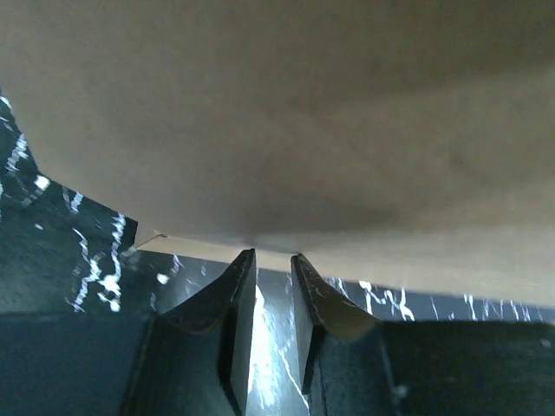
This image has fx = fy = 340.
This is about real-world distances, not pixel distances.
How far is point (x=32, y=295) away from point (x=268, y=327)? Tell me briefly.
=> Roughly 0.15 metres.
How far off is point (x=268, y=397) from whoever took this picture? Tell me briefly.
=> Depth: 0.25 metres.
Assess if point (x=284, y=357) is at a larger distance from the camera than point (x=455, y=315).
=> no
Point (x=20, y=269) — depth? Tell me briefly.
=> Maybe 0.18 metres.
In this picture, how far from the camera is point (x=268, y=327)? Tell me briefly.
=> 0.26 metres, roughly.
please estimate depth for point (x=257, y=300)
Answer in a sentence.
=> That's 0.26 metres.
